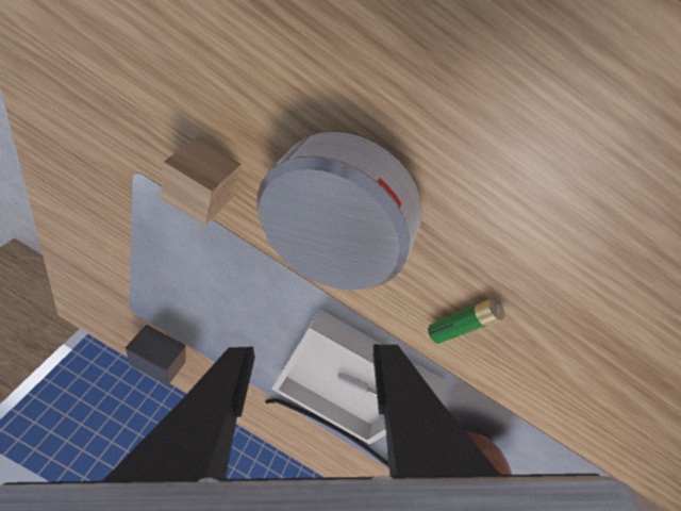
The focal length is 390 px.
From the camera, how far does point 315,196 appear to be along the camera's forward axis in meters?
0.185

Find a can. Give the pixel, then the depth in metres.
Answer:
[341, 211], 0.186 metres

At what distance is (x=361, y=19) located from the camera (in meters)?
0.160

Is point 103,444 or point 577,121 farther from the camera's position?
point 103,444

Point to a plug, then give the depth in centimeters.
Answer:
[355, 384], 34.3 centimeters

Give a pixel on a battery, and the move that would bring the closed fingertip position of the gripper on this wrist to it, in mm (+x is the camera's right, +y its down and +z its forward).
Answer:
(466, 320), offset (85, 9, 108)

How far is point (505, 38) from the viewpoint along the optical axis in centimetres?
14.7

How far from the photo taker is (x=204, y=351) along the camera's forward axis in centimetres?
44.5

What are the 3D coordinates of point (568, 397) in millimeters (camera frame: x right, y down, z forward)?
(156, 97, 267)

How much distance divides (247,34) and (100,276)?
341mm

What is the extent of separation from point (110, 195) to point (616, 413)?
15.77 inches

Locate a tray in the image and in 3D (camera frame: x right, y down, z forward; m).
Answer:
(326, 367), at (-0.013, 0.103, 0.358)

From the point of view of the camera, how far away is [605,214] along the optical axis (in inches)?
6.92

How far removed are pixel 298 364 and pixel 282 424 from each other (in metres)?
0.183

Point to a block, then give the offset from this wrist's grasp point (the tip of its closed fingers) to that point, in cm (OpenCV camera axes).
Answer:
(199, 180), offset (-7.0, -7.3, 8.9)

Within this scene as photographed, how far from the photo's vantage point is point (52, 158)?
1.006 ft

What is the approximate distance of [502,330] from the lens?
0.248 meters

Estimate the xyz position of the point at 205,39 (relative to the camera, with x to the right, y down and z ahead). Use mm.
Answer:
(-66, -106, 192)

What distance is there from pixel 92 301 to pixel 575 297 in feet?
1.656

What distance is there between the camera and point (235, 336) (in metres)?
0.392

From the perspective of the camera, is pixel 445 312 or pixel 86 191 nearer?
pixel 445 312

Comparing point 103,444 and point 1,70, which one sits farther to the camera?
point 103,444
